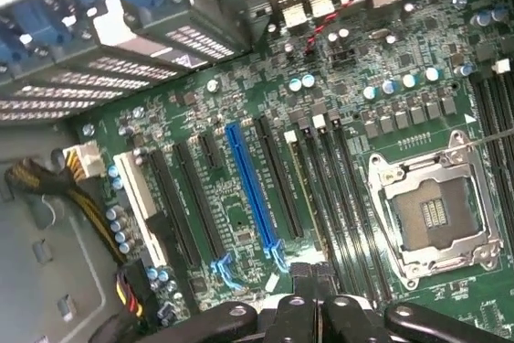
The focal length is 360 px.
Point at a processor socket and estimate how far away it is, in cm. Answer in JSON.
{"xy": [431, 198], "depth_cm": 25.0}
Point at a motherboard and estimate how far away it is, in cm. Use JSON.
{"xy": [388, 151], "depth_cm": 25.0}
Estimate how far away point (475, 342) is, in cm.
8.5
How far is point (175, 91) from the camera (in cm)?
25.8
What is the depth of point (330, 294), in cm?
12.4
